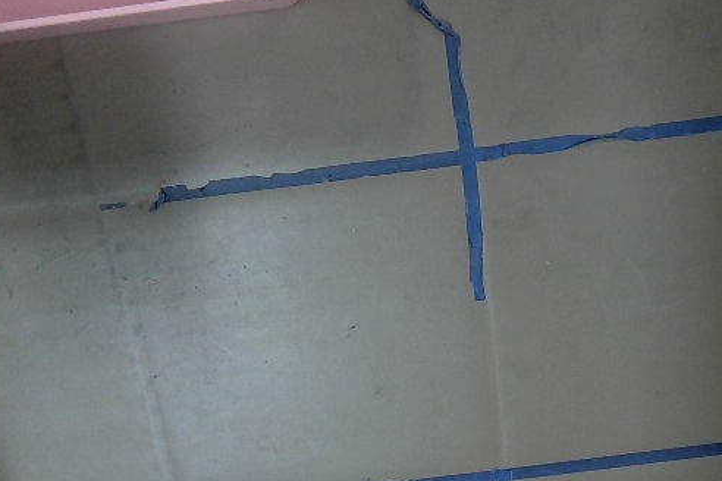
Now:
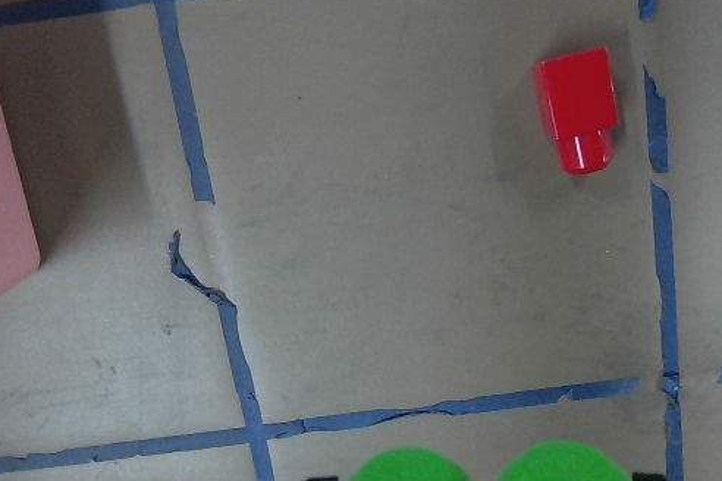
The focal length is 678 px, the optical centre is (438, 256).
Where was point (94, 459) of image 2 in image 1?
[328, 179]
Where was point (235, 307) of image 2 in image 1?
[459, 37]
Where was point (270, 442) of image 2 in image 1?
[479, 164]
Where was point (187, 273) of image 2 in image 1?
[422, 6]
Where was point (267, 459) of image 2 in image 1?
[475, 181]
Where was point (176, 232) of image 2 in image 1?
out of view
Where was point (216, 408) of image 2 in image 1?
[435, 131]
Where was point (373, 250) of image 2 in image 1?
out of view
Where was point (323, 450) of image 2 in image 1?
[523, 172]
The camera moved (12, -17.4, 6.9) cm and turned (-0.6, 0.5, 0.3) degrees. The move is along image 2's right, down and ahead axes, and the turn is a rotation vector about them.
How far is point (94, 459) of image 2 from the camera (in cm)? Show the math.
Match in image 1: (328, 179)
Lens distortion: small
Corrected for the turn = (328, 179) rotated by (0.6, -0.5, -0.3) degrees = (321, 172)
Parallax in y = 172 − 459 = -287 px
Pixels from centre = 172 − 256 = -84 px
Depth = (focal length × move down − pixels from centre × move ahead) / parallax = (678 × (-17.4) − (-84) × 6.9) / (-287) = (-11797.2 − (-579.6)) / (-287) = -11217.6 / (-287) = 39.1 cm
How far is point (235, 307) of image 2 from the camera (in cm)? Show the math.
Match in image 1: (459, 37)
Lens distortion: small
Corrected for the turn = (459, 37) rotated by (0.6, -0.5, -0.3) degrees = (452, 29)
Parallax in y = 29 − 307 = -278 px
Pixels from centre = 29 − 256 = -227 px
Depth = (focal length × move down − pixels from centre × move ahead) / parallax = (678 × (-17.4) − (-227) × 6.9) / (-278) = (-11797.2 − (-1566.3)) / (-278) = -10230.9 / (-278) = 36.8 cm
